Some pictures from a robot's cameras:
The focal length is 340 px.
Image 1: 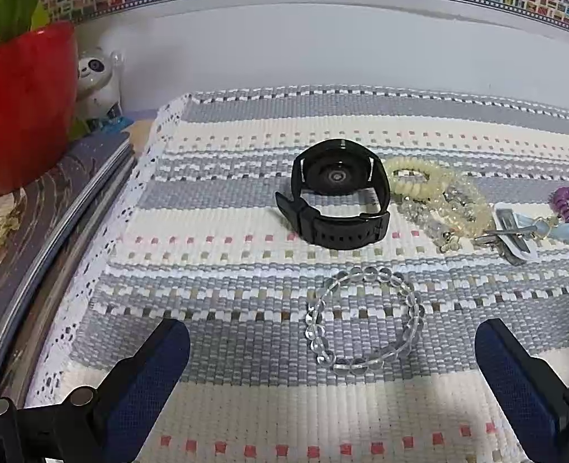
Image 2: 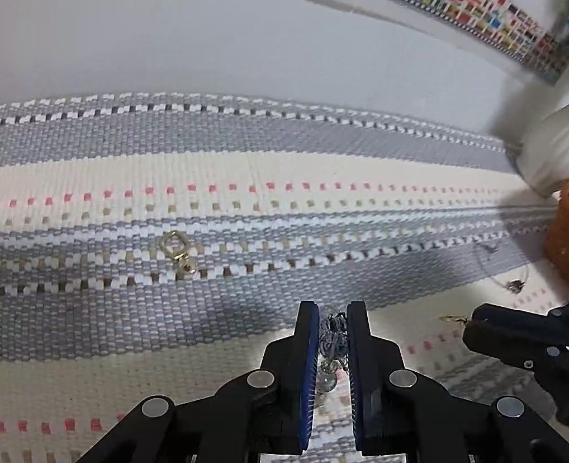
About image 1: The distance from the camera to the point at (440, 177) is 0.219 m.
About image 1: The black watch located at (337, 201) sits 0.235 m from the camera.
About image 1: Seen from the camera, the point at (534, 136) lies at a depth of 0.287 m.
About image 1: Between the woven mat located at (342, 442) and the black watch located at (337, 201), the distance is 0.157 m.
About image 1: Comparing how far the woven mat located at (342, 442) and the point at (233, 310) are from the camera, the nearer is the woven mat located at (342, 442).
